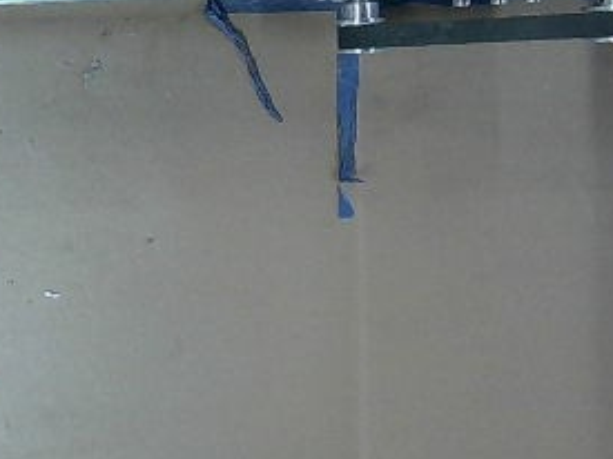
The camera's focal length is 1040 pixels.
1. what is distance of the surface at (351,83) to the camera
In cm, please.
47.7
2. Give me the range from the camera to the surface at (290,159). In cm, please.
48.2
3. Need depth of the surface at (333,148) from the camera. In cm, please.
48.2
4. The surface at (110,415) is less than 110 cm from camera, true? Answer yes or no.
yes
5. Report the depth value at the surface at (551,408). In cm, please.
51.1
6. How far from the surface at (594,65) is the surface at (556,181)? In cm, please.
5.6
